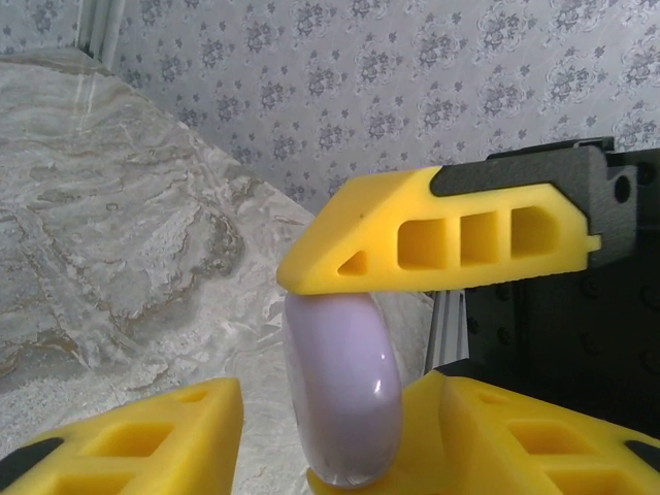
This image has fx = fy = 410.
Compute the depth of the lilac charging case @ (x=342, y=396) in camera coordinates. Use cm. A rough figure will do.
The depth is 8 cm.

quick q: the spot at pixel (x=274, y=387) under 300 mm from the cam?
no

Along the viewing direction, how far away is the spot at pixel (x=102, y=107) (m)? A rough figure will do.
0.57 m or so.

